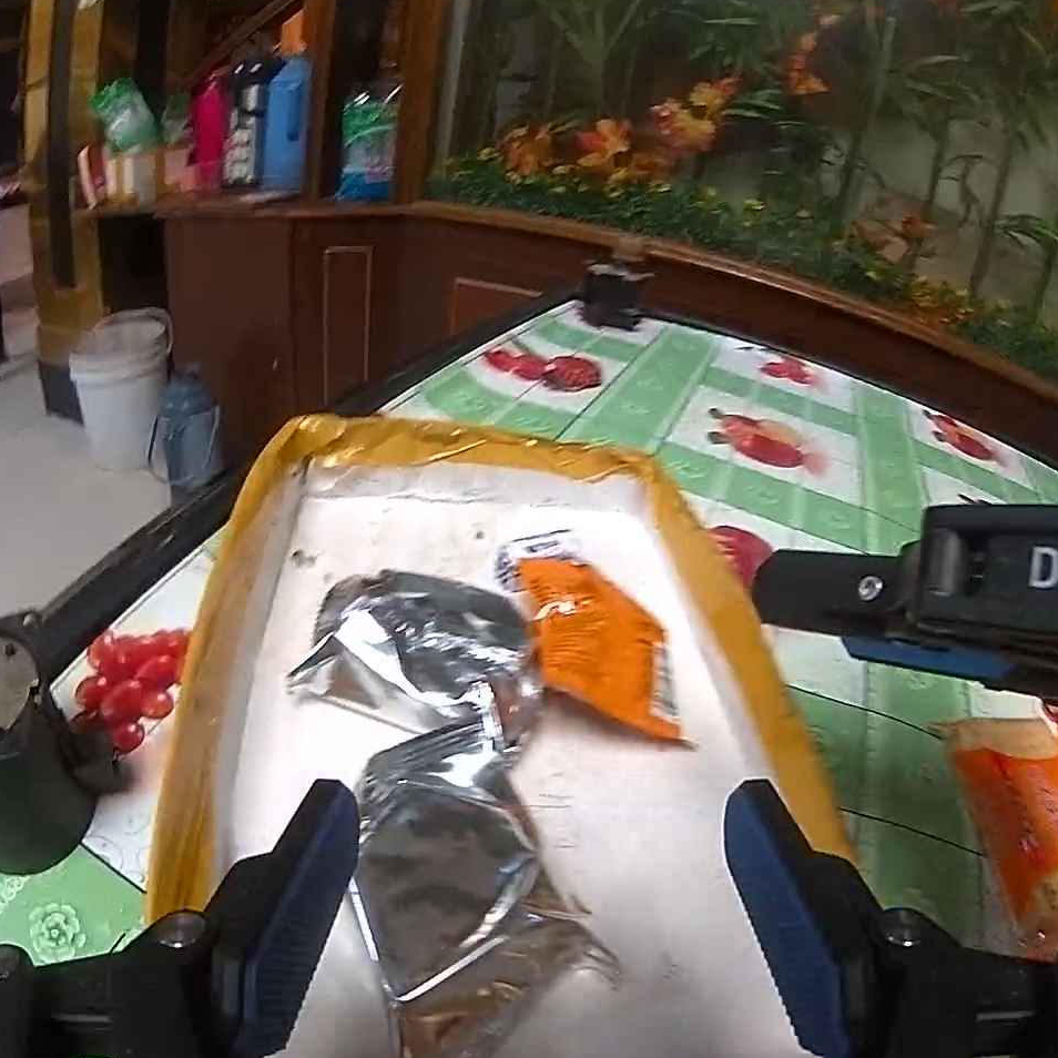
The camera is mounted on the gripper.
Checking: how far is the packet seen at (x=1037, y=827) from my camera right now (m)? Round it. Tell me briefly.
Answer: Estimated at 0.21m.
What's the spatial distance between the silver foil snack bag seen at (x=421, y=652) and the packet seen at (x=1037, y=827) (m)? Round it. Tell me briefly.
Answer: Around 0.25m, point to point.
What size is the silver foil snack bag seen at (x=421, y=652) along its longest edge (m)? Round it. Tell me briefly.
Answer: 0.09m, roughly.
